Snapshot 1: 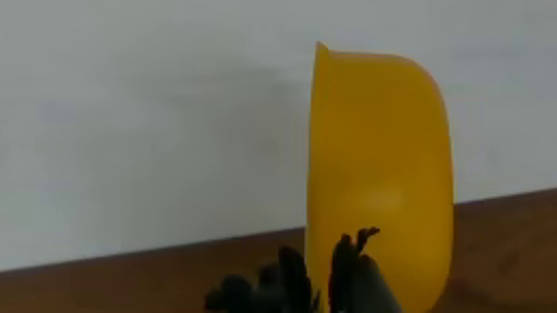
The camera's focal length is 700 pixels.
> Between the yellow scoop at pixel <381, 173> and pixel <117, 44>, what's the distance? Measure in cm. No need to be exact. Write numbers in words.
Twenty-nine centimetres.
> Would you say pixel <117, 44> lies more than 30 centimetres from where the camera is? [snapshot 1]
Yep.
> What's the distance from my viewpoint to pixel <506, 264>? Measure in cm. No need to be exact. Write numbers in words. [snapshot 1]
Fifty-two centimetres.
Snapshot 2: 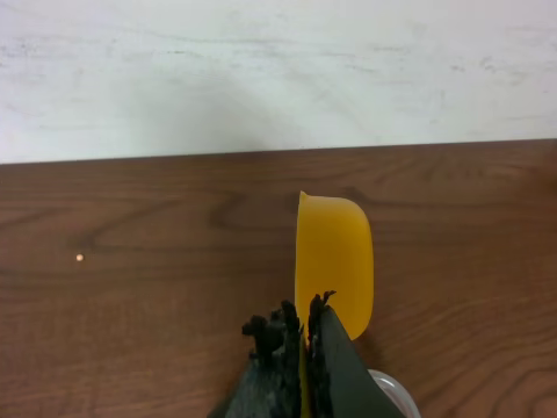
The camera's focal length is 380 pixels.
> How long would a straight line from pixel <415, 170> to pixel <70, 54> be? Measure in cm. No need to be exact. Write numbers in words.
Forty-two centimetres.
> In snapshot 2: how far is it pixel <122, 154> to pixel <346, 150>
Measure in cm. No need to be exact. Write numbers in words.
Twenty-eight centimetres.
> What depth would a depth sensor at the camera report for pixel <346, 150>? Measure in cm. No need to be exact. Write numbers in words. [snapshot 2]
Fifty-one centimetres.
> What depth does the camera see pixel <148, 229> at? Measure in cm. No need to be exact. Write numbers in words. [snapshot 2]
Forty-one centimetres.
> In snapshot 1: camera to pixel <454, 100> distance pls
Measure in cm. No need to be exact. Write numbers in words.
Forty-seven centimetres.
